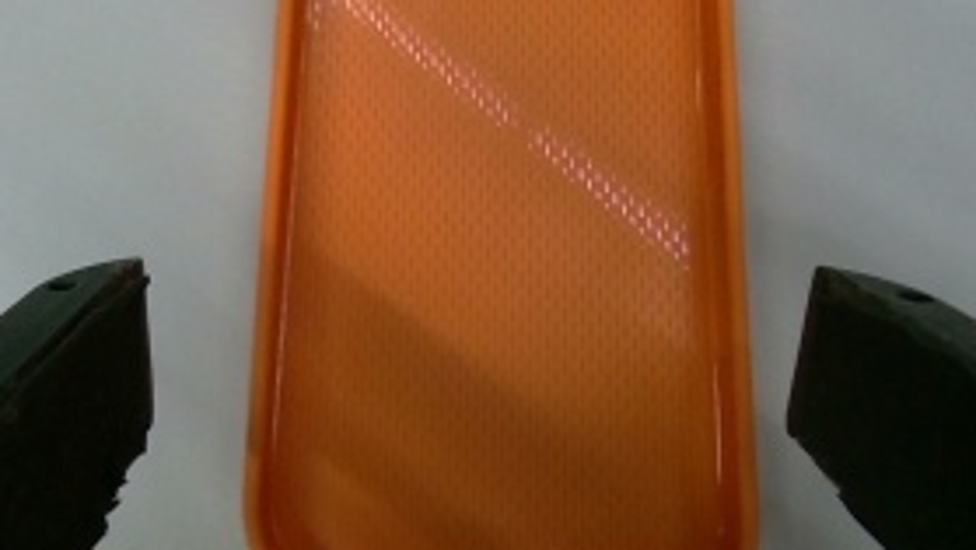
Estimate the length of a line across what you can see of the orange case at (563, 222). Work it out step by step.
True size ≈ 7.6 cm
Edges: (264, 222), (739, 222)
Size in pixels = 739 - 264 = 475 px
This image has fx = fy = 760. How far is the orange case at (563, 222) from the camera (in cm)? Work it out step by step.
Depth = focal length · true size / size in pixels = 760 · 7.6 / 475 = 12.2 cm
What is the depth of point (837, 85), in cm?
12.8
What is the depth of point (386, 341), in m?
0.123
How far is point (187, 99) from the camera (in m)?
0.137
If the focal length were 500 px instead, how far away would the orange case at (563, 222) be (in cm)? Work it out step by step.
Depth = focal length · true size / size in pixels = 500 · 7.6 / 475 = 8.0 cm
